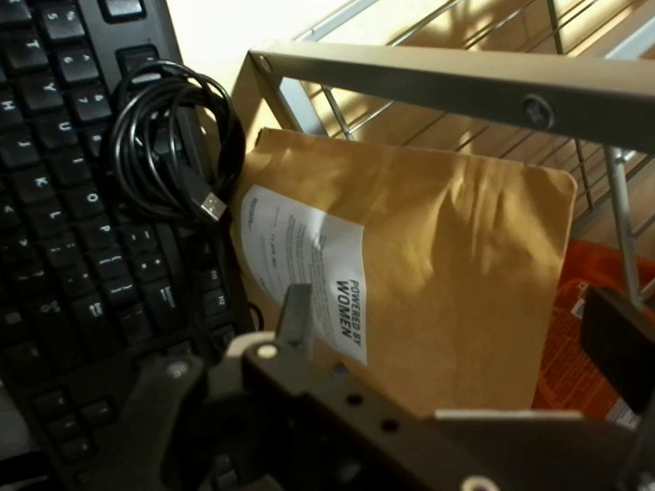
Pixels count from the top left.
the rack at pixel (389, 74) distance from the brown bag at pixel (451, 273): 3.0 inches
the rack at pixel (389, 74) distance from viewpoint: 7.1 inches
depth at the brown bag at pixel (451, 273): 7.3 inches
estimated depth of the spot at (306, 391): 3.7 inches
